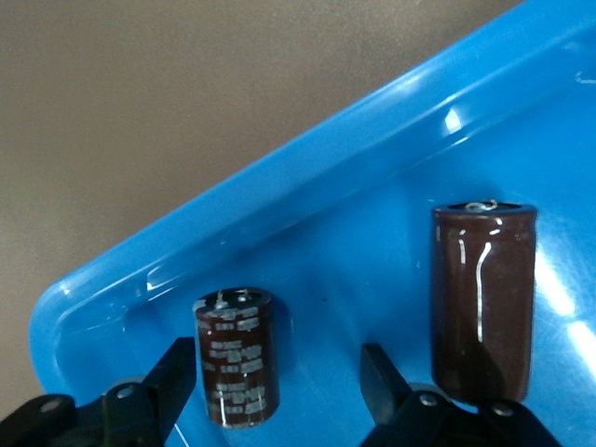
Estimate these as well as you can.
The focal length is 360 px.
- Give the distance from the end effector fingertips to the tray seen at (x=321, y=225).
- 7.1 centimeters
- Which way to the brown electrolytic capacitor seen at (x=485, y=239) from the tool tip, left or right?
- right
- vertical gripper-frame offset to the brown electrolytic capacitor seen at (x=485, y=239)?
- up 6.4 centimeters
- Where along the depth axis is the brown electrolytic capacitor seen at (x=485, y=239), counting from the camera?
- 10.0 centimeters
